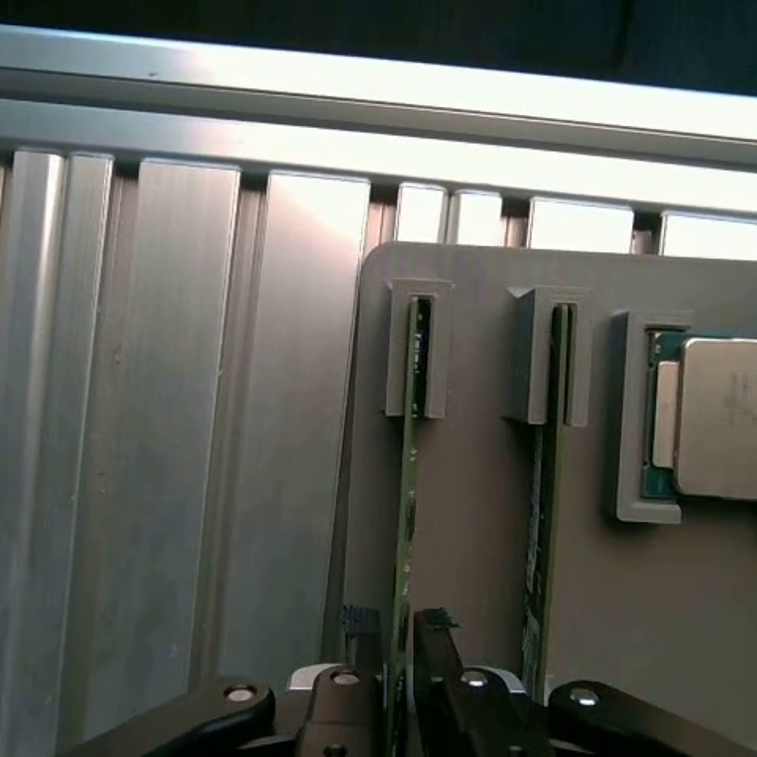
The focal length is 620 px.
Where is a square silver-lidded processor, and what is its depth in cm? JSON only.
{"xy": [751, 393], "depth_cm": 16.4}
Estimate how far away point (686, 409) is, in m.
0.164
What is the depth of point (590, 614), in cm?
17.8
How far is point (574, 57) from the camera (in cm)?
103.0
